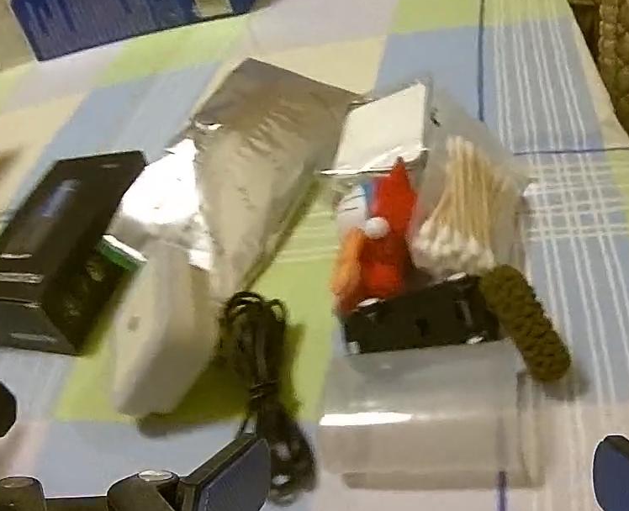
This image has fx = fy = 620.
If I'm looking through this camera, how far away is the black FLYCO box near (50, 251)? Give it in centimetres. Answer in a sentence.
In camera coordinates, the black FLYCO box near (50, 251) has a depth of 32.8 cm.
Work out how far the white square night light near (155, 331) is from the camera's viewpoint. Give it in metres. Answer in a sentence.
The range from the camera to the white square night light near (155, 331) is 0.251 m.
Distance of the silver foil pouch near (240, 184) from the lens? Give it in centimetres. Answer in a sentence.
The distance from the camera to the silver foil pouch near (240, 184) is 34.0 cm.
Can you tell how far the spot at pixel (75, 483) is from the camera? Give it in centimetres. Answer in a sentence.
The spot at pixel (75, 483) lies at roughly 26.9 cm from the camera.
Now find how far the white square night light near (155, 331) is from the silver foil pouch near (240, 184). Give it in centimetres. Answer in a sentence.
In the real scene, the silver foil pouch near (240, 184) and the white square night light near (155, 331) are separated by 11.5 cm, point to point.
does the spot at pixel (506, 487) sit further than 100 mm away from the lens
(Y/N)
Y
